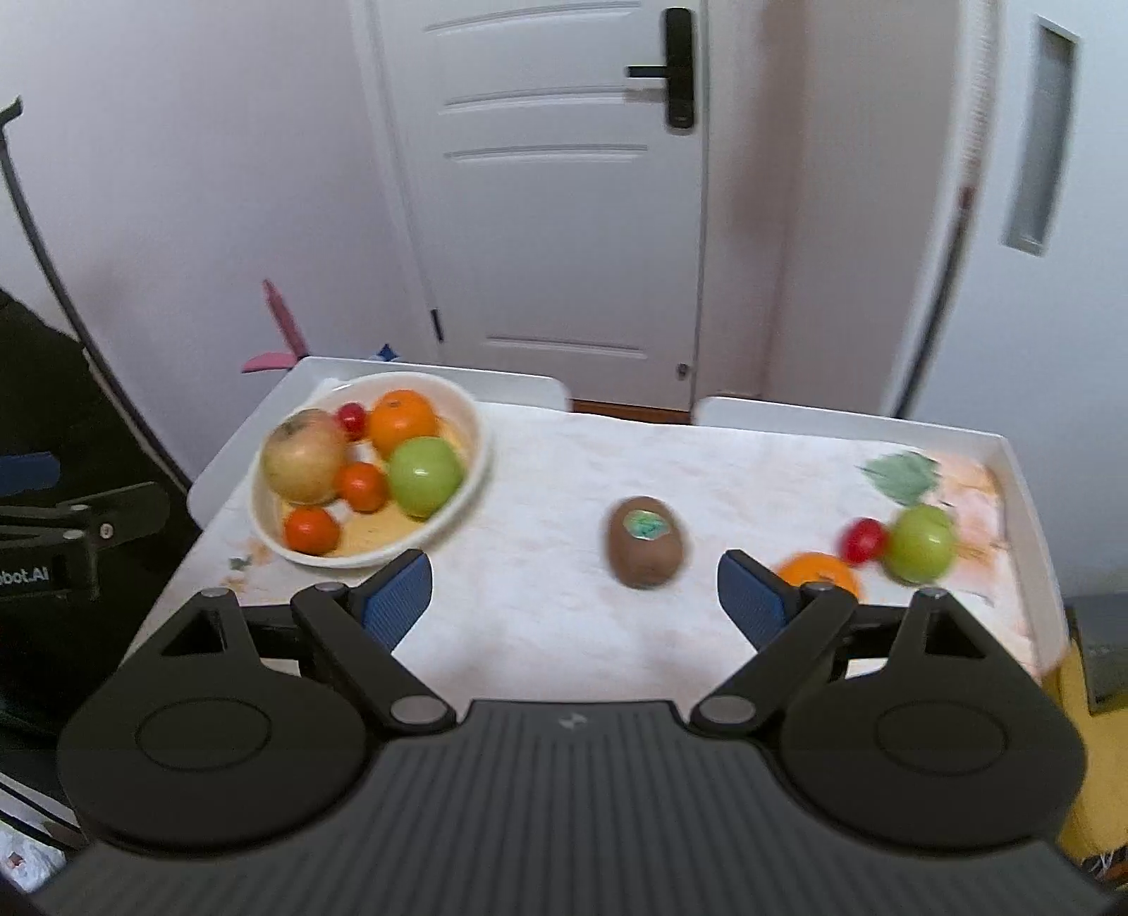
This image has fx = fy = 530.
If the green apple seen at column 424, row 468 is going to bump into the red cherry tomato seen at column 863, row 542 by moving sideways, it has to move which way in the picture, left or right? right
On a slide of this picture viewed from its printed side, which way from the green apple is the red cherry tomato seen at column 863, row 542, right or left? right
